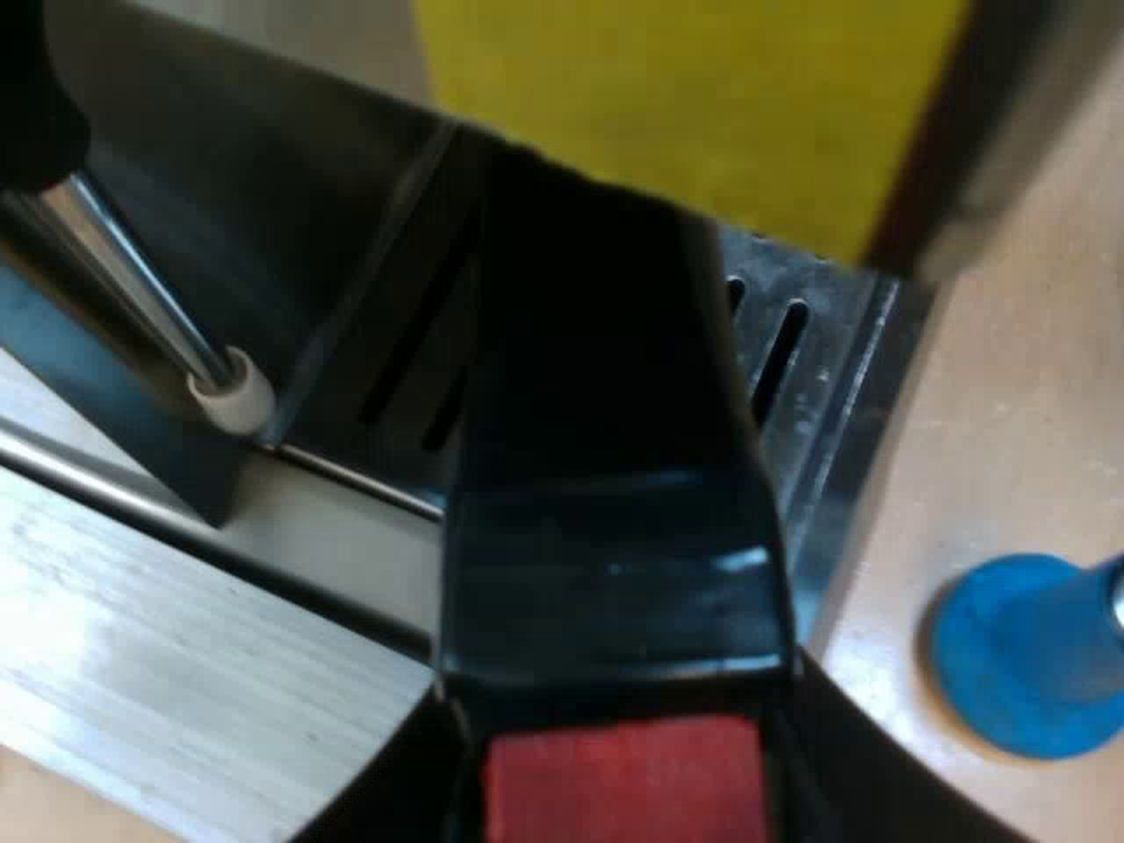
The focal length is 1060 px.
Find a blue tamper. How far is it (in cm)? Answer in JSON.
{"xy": [1033, 652], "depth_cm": 25.0}
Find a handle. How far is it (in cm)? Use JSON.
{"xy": [598, 475], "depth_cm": 8.3}
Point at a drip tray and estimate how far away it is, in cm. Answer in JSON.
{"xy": [826, 404], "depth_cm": 24.5}
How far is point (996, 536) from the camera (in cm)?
29.0
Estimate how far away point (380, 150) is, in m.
0.245
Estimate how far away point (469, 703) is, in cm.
7.9
